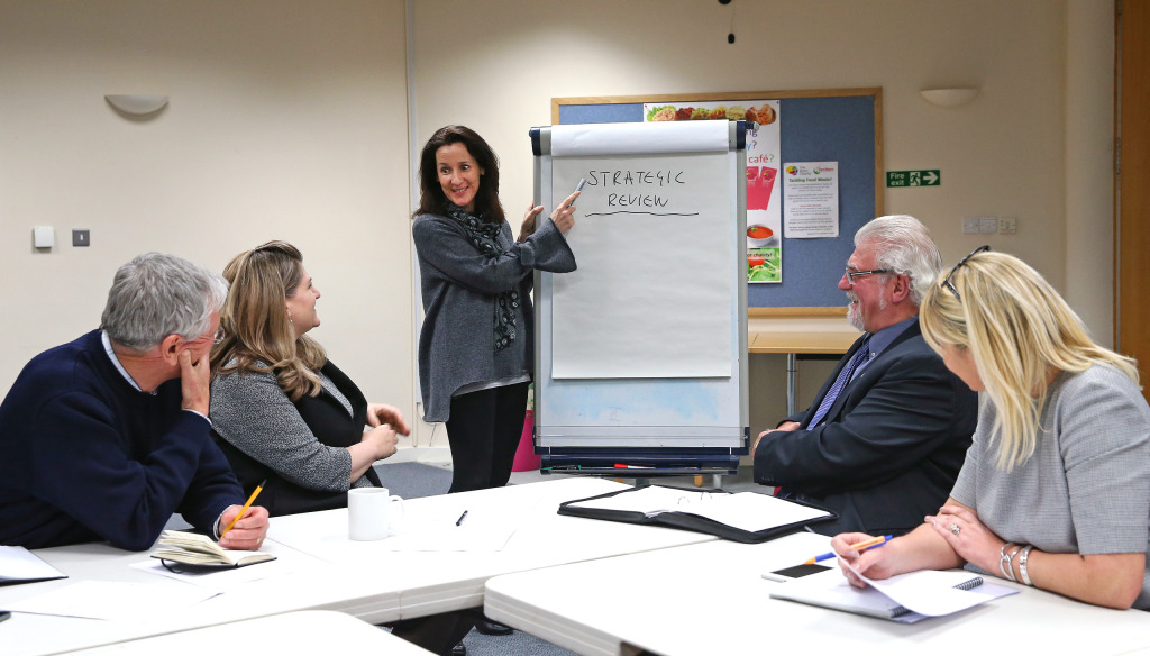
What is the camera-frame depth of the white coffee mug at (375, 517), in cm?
171.1
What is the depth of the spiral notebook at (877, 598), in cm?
129.9
